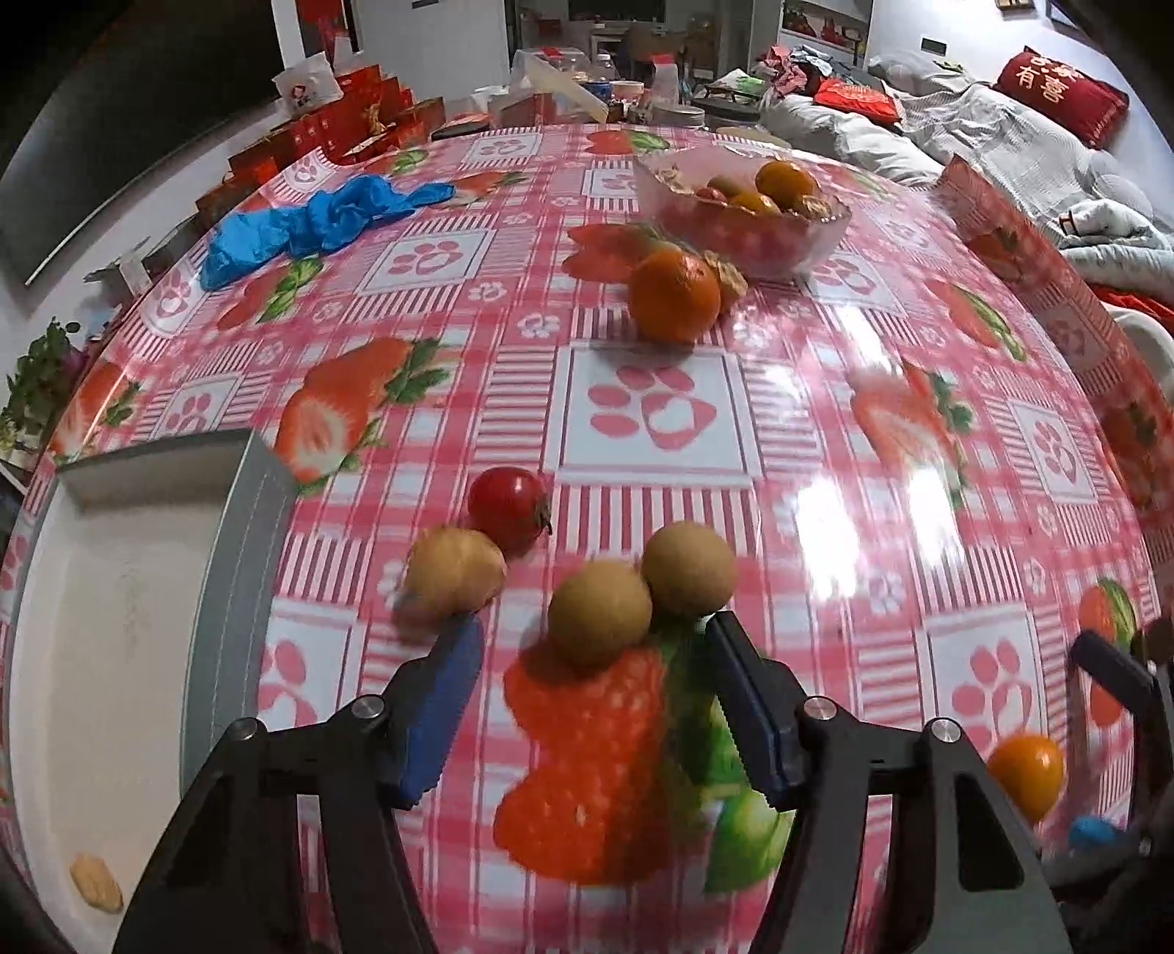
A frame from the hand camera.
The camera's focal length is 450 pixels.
Comparing how far the crumpled blue glove at pixel <315, 219> and the cherry tomato at pixel <508, 508> are from the camera, the nearer is the cherry tomato.
Width-wise, the cherry tomato at pixel <508, 508> comes in at 2.5 cm.
The 3D distance between the bigger mandarin at pixel <673, 296> and the crumpled blue glove at pixel <315, 219> comes to 29.8 cm.
From the viewpoint of this photo, the bigger mandarin at pixel <673, 296> is 16.1 cm away.
